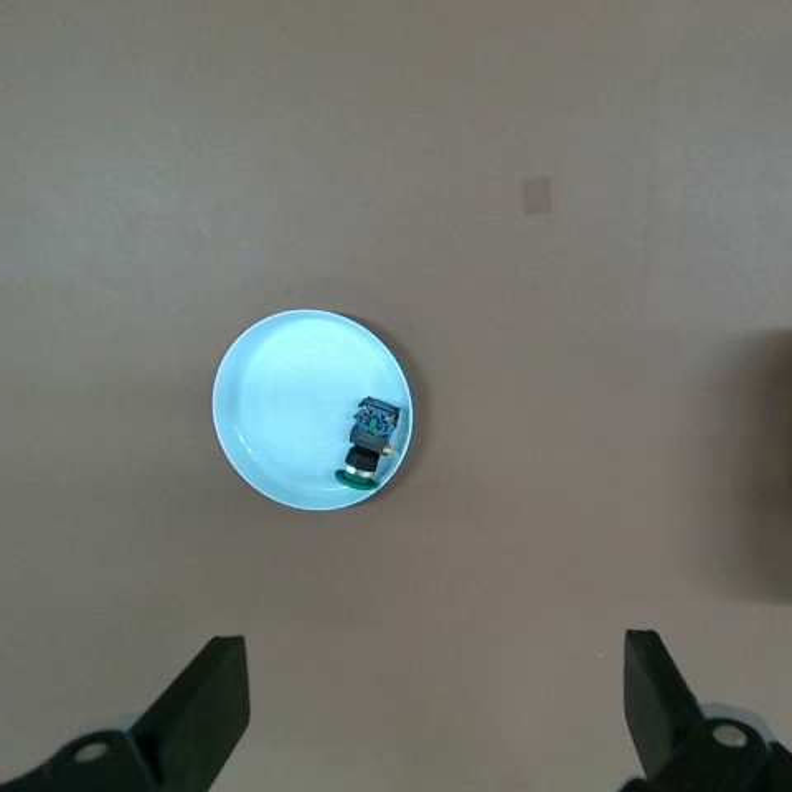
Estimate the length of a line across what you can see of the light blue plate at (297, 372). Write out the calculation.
True size ≈ 18.3 cm
Edges: (312, 311), (312, 509)
Size in the image = 509 - 311 = 198 px
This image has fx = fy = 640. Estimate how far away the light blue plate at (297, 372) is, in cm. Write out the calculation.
Distance from the camera = focal length · true size / size in the image = 640 · 18.3 / 198 = 59.2 cm
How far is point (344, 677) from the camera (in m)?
0.644
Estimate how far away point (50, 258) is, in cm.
58.8
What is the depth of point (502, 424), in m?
0.584
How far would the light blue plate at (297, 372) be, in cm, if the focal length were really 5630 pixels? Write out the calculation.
Distance from the camera = focal length · true size / size in the image = 5630 · 18.3 / 198 = 520.3 cm
